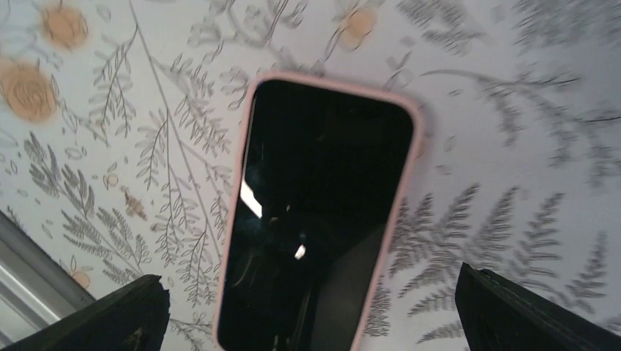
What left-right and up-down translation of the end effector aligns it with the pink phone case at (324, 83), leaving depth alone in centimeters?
0.2 to the right and 5.0 up
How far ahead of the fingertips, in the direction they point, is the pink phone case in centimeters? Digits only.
7.2
